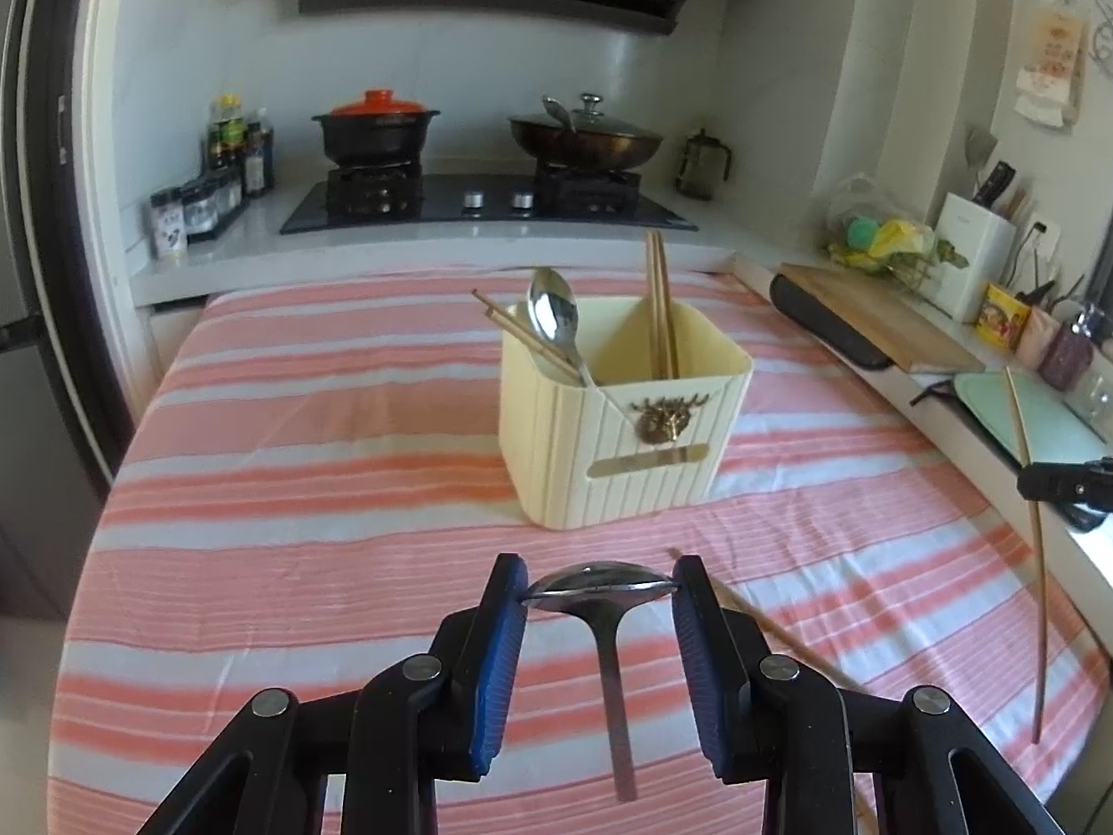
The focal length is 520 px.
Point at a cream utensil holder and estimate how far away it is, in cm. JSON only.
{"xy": [584, 456], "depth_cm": 33.5}
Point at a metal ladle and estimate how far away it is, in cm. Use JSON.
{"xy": [598, 592], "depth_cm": 11.6}
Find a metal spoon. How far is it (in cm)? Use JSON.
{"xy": [551, 305], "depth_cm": 38.3}
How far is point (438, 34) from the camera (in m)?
0.892
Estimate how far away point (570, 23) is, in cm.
96.9
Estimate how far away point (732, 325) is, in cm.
71.9
